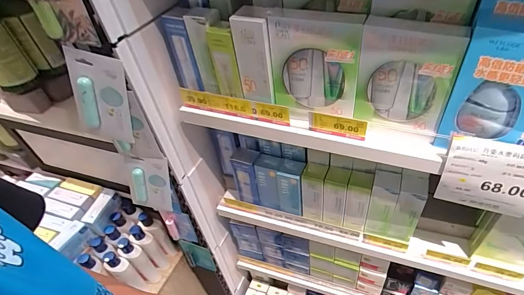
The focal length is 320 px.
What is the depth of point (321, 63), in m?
0.47
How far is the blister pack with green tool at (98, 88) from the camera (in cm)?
48.8
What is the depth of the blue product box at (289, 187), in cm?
73.6
